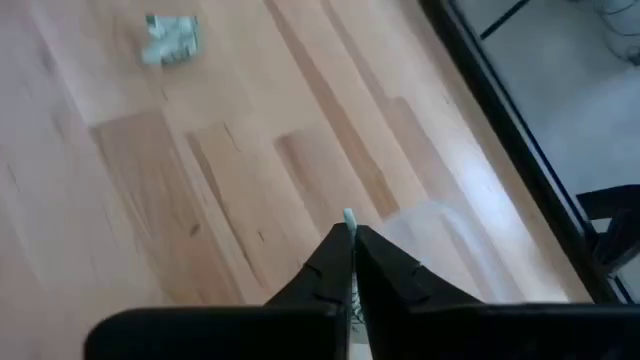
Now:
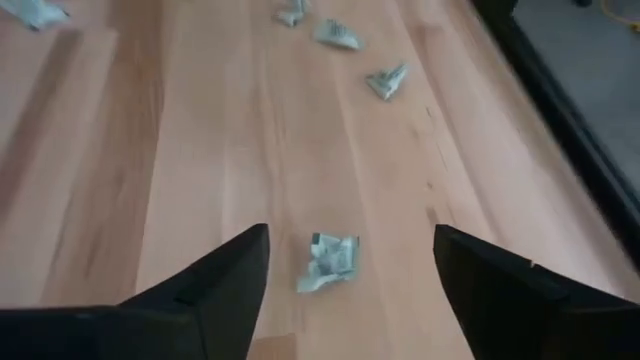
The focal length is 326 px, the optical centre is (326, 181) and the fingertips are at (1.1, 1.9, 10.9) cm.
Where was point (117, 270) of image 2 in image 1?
out of view
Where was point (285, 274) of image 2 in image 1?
[128, 54]
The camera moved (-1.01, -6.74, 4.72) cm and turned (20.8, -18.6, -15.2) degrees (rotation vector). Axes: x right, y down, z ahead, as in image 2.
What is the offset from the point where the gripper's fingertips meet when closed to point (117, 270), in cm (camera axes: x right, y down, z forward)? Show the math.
Same point in image 1: out of view, so can't triangulate
Depth: about 17.3 cm
Right of the camera = (x - centre x) * depth / focal length = (117 - 326) * 17.3 / 326 = -11.1 cm
Down from the camera = (y - centre y) * depth / focal length = (270 - 181) * 17.3 / 326 = 4.7 cm
Offset = (right, down, depth) - fingertips = (-11.1, 4.7, 17.3) - (1.1, 1.9, 10.9) = (-12.2, 2.8, 6.4) cm
Would the fingertips close on that exact spot? no
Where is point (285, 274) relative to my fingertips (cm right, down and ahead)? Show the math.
Same point in image 1: (128, 54)
Lens distortion: small
Without the rotation = (128, 54) rotated by (-20.8, 18.6, 15.2) degrees = (280, 159)
Disparity in y = 159 - 274 = -115 px
Pixels from centre = 159 - 181 = -22 px
Depth = (focal length * move down - pixels from centre * move ahead) / disparity = (326 * (-6.74) - (-22) * 4.72) / (-115) = (-2197.24 - (-103.84)) / (-115) = -2093.4 / (-115) = 18.2 cm
Right of the camera = (x - centre x) * depth / focal length = (285 - 326) * 18.2 / 326 = -2.3 cm
Down from the camera = (y - centre y) * depth / focal length = (274 - 181) * 18.2 / 326 = 5.2 cm
Offset = (right, down, depth) - fingertips = (-2.3, 5.2, 18.2) - (1.1, 1.9, 10.9) = (-3.4, 3.3, 7.3) cm
Would the fingertips close on that exact spot? no
